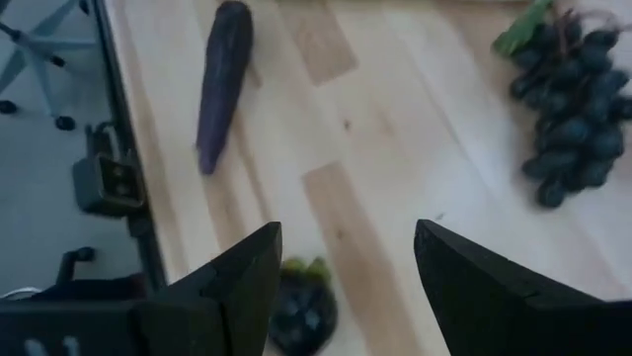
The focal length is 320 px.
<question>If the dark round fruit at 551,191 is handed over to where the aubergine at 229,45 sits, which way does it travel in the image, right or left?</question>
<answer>left</answer>
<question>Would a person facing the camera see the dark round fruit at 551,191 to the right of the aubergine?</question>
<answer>no</answer>
